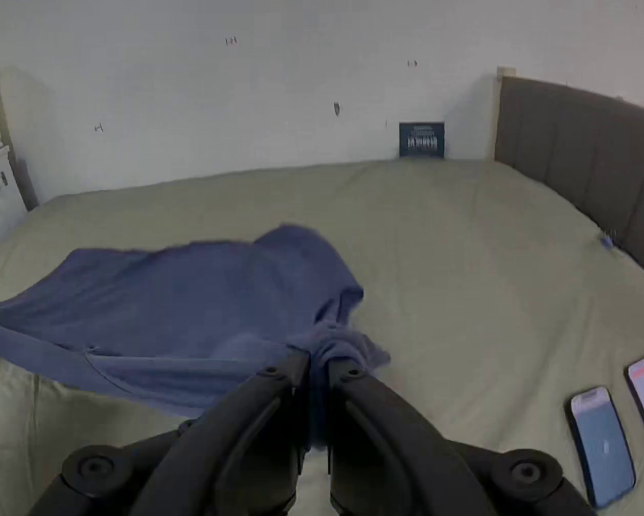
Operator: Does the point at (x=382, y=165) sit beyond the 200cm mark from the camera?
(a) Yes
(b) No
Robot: (b) No
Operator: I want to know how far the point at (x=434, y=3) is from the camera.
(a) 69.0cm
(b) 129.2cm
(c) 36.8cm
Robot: (a) 69.0cm
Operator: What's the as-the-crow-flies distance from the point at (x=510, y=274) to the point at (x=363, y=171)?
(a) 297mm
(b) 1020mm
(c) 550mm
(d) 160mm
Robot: (c) 550mm
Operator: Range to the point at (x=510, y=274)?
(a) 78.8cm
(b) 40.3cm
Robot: (b) 40.3cm
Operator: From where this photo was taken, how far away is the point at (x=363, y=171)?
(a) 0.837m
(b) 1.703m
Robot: (a) 0.837m
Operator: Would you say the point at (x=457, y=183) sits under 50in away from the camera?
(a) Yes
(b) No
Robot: (a) Yes
